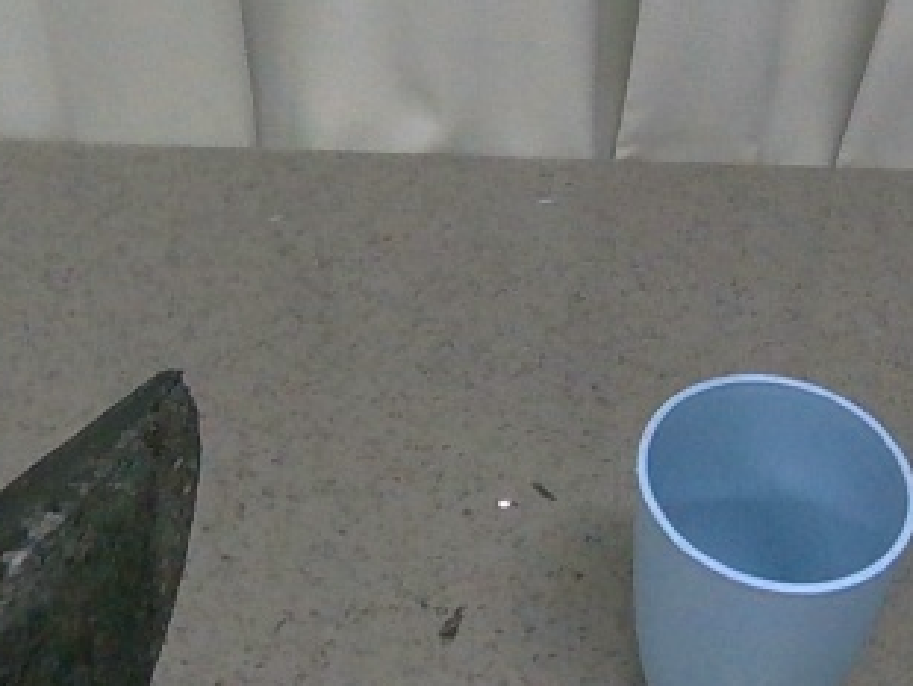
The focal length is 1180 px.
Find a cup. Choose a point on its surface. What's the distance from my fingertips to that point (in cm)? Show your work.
Where the fingertips would meet: pixel (687, 414), depth ≈ 10.2 cm
Cup: pixel (776, 513), depth ≈ 38.1 cm
Forward = object depth - fingertip depth = 38.1 - 10.2 = 27.9 cm
Right of the fingertips ≈ 5.7 cm
Down from the fingertips ≈ 8.3 cm
Total distance = sqrt(forward^2 + right^2 + down^2) = sqrt(27.9^2 + 5.7^2 + 8.3^2) = 29.7 cm
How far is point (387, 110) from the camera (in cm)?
66.3
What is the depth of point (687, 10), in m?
0.61
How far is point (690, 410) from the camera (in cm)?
35.3
